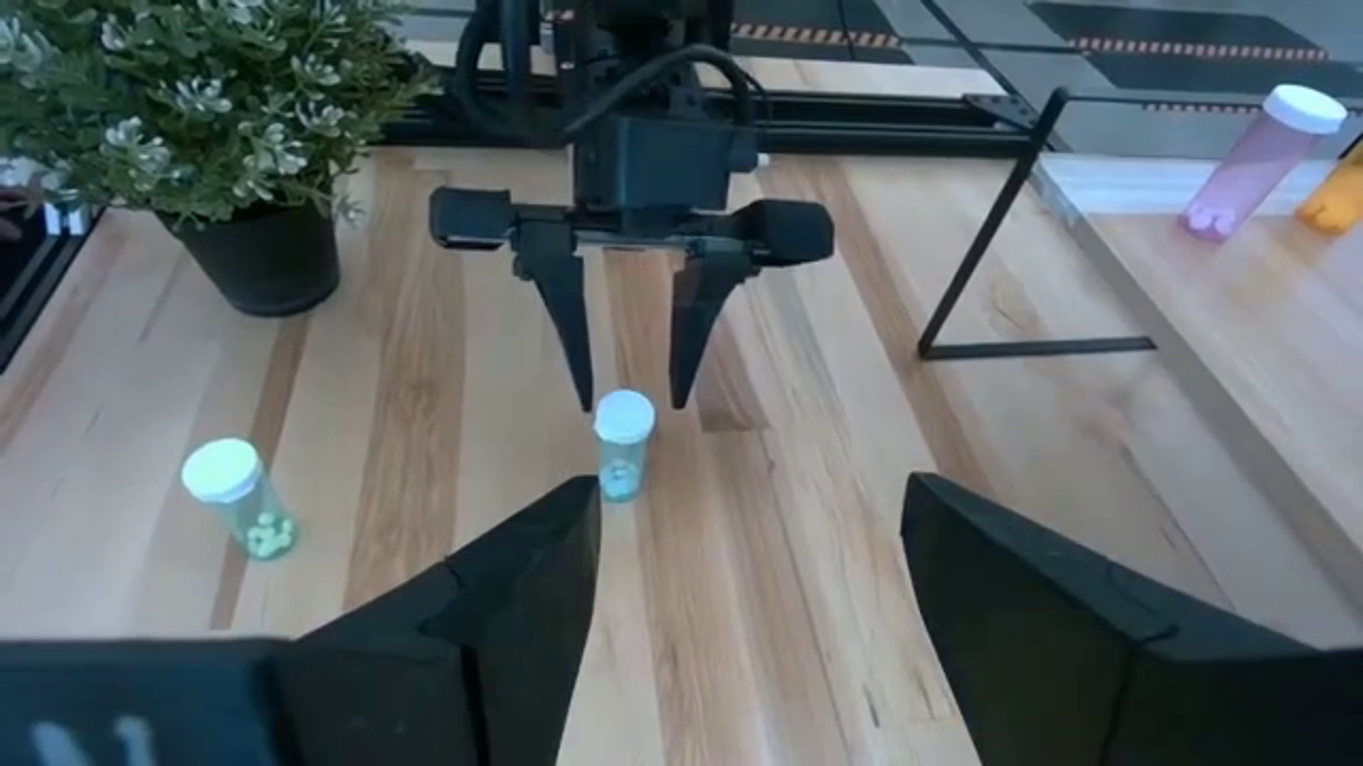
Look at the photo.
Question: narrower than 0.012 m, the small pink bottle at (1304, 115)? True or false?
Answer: false

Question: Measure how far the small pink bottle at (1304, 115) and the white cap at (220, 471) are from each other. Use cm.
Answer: 44.7 cm

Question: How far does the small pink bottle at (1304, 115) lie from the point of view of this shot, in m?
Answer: 0.266 m

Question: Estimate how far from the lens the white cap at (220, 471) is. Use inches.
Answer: 10.6 in

